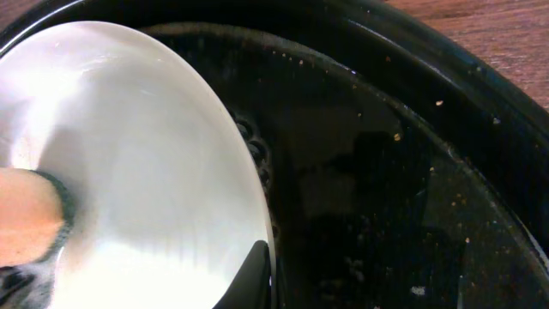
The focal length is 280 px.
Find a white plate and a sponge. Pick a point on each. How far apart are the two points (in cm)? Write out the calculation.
White plate: pixel (117, 123), depth ≈ 12.8 cm
Sponge: pixel (33, 217), depth ≈ 12.8 cm
Gap across the image ≈ 5.9 cm
Depth gap = 12.8 − 12.8 = 0.0 cm
Straight-line distance = √(gap across the image² + depth gap²) = √(5.9² + 0.0²) = 5.9 cm
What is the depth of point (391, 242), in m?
0.09
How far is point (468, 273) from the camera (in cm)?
8.2
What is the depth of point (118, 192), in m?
0.13
